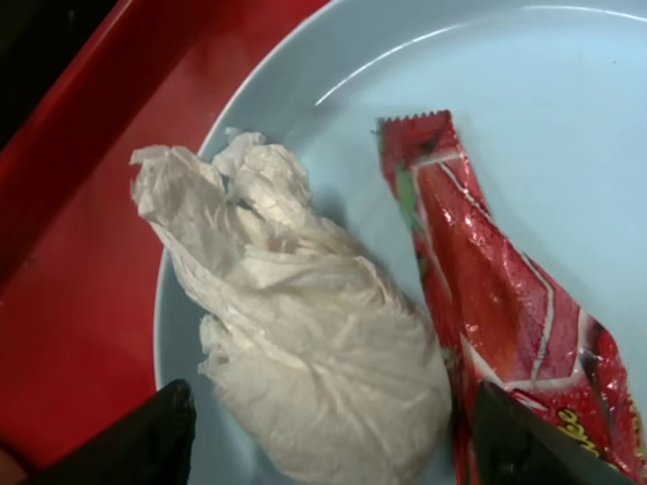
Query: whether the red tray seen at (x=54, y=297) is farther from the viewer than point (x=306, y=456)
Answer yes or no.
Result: Yes.
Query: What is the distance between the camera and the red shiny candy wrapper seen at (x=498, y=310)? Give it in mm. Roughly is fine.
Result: 96
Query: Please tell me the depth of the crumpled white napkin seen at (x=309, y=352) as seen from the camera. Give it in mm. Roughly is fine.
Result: 85
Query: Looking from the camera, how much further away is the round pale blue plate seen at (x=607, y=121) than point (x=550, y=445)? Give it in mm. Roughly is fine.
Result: 45
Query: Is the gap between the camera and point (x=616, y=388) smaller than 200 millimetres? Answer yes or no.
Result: Yes.
